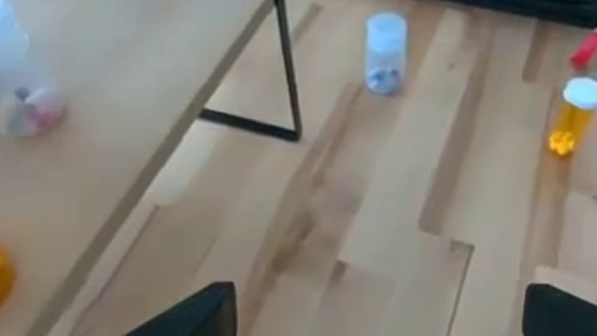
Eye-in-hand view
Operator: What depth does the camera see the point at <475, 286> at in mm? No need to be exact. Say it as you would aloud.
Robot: Three hundred sixty-nine millimetres
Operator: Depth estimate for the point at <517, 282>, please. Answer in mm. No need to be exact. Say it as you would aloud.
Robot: Three hundred sixty-nine millimetres
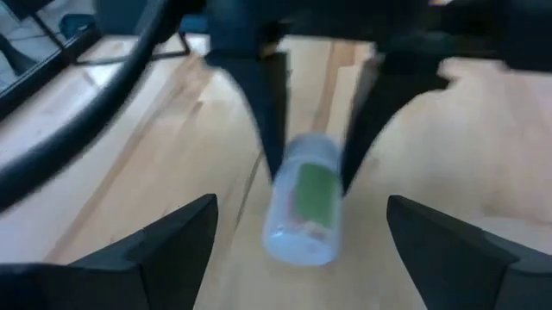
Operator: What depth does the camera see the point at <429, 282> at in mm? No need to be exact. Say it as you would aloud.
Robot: Eighty-two millimetres
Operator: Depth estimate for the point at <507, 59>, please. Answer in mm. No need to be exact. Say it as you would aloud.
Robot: Ninety-two millimetres
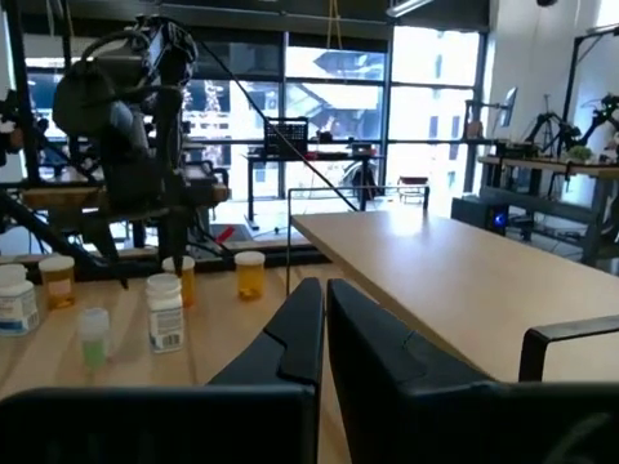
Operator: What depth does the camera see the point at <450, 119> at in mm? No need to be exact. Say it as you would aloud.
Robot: Four thousand four hundred thirty-eight millimetres
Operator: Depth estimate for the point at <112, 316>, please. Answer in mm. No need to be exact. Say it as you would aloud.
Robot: Five hundred sixty-four millimetres
